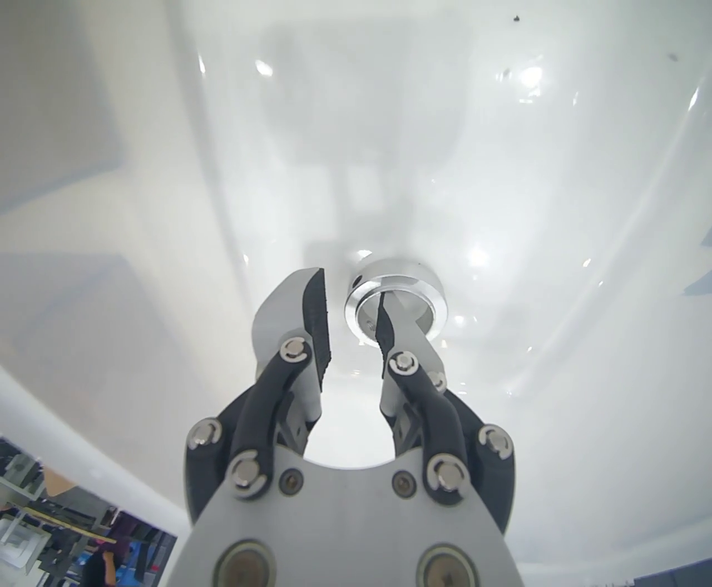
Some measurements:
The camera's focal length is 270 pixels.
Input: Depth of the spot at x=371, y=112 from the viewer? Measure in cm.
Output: Maybe 9.0 cm.
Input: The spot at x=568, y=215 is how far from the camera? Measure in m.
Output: 0.103 m.
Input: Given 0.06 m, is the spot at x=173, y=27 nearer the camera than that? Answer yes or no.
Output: No
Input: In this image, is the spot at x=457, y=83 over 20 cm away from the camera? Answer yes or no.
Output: No
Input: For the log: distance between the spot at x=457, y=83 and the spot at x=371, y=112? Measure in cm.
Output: I'd say 2.9 cm.
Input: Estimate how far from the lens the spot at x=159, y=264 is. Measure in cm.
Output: 14.5 cm.
